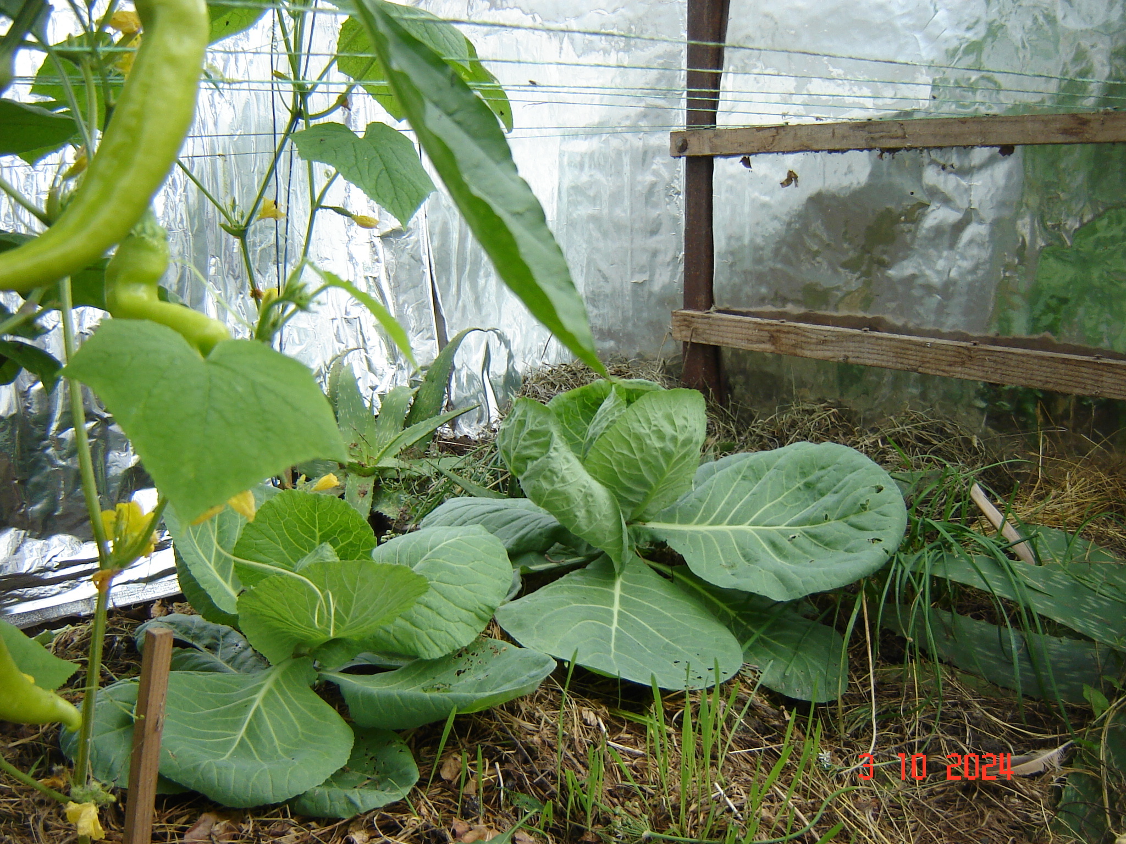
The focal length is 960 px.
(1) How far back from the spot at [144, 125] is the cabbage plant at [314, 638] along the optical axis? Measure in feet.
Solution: 1.8 ft, approximately.
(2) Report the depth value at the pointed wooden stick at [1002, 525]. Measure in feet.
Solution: The depth is 4.3 ft.
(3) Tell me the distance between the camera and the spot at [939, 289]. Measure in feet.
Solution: About 5.8 ft from the camera.
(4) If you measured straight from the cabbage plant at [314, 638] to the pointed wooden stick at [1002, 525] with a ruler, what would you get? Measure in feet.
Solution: Just about 3.0 ft.
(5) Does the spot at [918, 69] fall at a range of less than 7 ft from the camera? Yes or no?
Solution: yes
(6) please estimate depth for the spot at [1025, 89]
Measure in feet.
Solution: 5.2 ft from the camera.
